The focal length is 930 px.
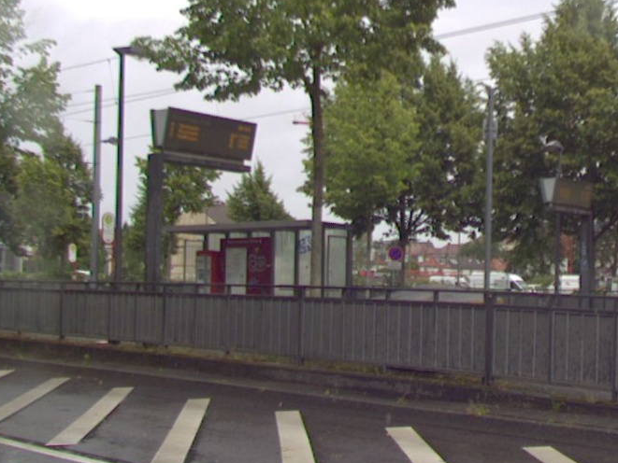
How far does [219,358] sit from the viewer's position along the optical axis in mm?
12340

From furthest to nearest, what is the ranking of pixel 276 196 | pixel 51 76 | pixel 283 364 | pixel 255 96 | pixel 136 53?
pixel 276 196, pixel 51 76, pixel 136 53, pixel 255 96, pixel 283 364

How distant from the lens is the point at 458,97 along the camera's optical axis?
42.5 meters

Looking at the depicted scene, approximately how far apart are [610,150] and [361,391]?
79.7 feet

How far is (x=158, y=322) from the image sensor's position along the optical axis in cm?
1356

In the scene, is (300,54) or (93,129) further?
(93,129)

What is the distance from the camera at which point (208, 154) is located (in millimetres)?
14607

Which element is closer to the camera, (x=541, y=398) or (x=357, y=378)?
(x=541, y=398)

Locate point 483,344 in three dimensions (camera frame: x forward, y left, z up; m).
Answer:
(9.27, -1.77, -1.11)

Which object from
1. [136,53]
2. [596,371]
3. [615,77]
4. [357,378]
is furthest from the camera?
[615,77]

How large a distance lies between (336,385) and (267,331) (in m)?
1.50

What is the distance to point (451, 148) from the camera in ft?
129

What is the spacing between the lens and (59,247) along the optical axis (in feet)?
209

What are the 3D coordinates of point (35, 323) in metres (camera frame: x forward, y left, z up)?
(16.10, 4.45, -1.49)

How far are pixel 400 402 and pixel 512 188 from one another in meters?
26.2

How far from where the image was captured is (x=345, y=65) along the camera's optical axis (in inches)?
427

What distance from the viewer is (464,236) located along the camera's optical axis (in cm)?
4270

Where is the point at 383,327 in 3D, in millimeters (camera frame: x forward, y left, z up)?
(10337, -853, -1039)

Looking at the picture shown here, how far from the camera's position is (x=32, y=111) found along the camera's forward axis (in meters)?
18.9

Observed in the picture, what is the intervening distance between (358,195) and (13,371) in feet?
45.1

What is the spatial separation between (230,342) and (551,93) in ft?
77.4

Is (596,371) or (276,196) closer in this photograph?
(596,371)

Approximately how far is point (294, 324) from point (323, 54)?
10.3 feet
